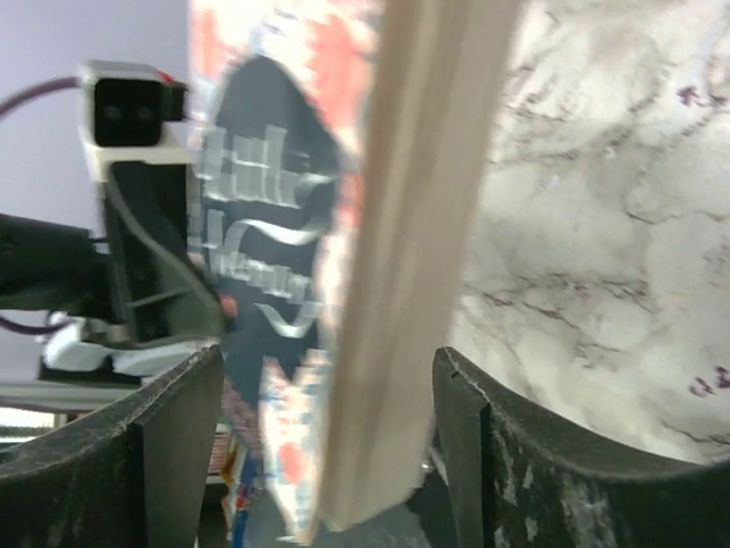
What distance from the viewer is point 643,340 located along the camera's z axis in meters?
0.262

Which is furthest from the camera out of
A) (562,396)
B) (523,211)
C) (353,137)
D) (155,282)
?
(523,211)

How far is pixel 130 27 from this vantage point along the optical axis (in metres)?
0.626

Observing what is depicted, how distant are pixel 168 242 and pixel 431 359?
150 mm

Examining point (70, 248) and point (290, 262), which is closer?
point (290, 262)

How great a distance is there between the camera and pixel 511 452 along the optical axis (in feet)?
0.257

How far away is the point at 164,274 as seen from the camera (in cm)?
25.7

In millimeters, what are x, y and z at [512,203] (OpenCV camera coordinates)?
(101, -48, 361)

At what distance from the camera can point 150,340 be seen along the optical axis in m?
0.261

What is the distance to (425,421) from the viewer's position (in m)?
0.173

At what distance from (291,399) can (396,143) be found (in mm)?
89

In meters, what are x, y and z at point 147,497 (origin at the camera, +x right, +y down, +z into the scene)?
(-0.040, 0.041, 0.091)

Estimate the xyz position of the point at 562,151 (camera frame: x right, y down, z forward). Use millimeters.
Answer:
(122, -75, 326)

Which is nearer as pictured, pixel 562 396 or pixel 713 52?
pixel 713 52

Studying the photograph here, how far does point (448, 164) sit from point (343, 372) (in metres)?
0.065

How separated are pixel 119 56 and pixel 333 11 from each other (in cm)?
61.7

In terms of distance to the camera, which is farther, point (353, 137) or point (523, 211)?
point (523, 211)

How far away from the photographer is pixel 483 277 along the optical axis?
1.246 ft

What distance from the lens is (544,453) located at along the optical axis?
0.073m

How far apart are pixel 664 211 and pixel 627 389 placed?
3.60 inches

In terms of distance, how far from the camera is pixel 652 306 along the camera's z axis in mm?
260

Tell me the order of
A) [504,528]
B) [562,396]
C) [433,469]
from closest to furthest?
[504,528] → [562,396] → [433,469]

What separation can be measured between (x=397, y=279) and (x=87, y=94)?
0.225 meters
